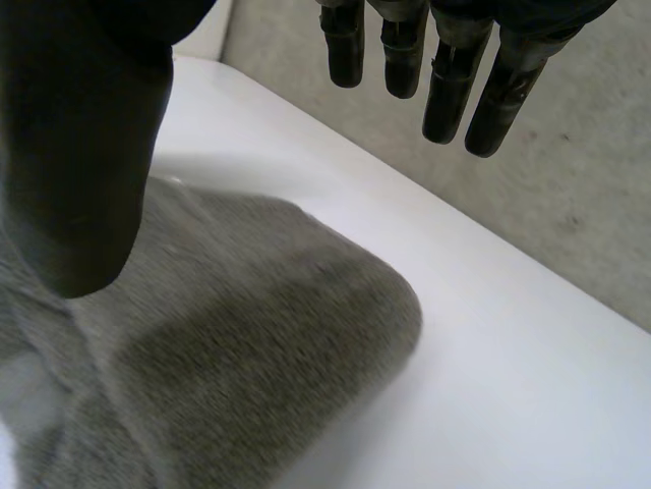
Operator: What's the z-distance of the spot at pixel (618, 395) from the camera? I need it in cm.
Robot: 43.7 centimetres
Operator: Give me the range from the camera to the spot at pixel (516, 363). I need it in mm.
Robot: 432 millimetres
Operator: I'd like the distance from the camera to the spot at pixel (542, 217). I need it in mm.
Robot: 590 millimetres
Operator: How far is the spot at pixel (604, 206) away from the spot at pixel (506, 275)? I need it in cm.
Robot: 16.4 centimetres
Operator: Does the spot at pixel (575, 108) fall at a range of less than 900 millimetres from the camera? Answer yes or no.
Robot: yes
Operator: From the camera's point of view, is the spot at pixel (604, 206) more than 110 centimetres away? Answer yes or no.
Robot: no
